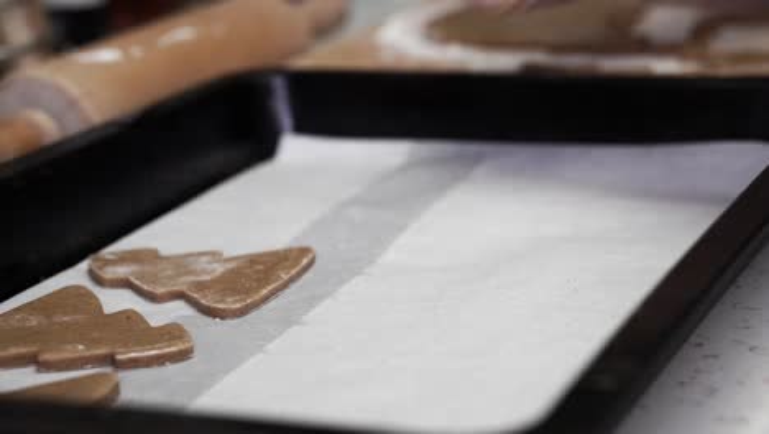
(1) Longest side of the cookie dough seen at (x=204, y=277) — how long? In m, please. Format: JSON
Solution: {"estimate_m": 0.078}
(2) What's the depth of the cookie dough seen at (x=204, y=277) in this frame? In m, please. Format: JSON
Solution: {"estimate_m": 0.710}
